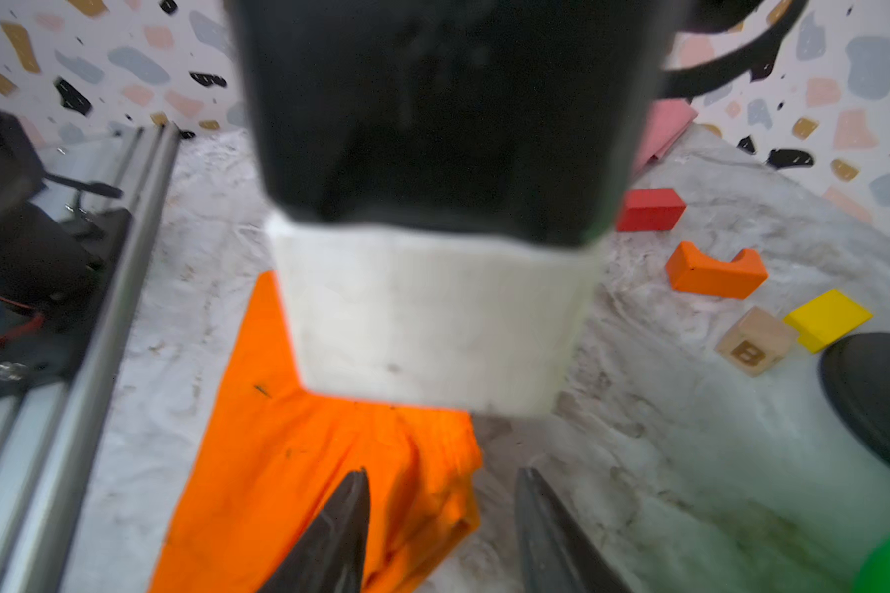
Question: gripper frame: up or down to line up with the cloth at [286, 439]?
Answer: down

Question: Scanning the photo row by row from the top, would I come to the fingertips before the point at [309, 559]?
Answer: yes

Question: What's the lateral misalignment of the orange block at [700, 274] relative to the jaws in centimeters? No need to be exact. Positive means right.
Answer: +21

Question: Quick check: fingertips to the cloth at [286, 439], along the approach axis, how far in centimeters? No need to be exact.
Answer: 9

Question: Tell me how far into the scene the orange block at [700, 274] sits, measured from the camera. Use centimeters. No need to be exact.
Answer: 28

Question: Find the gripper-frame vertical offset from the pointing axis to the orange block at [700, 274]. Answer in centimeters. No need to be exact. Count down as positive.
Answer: +2

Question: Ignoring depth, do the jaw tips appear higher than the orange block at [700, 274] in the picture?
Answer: no

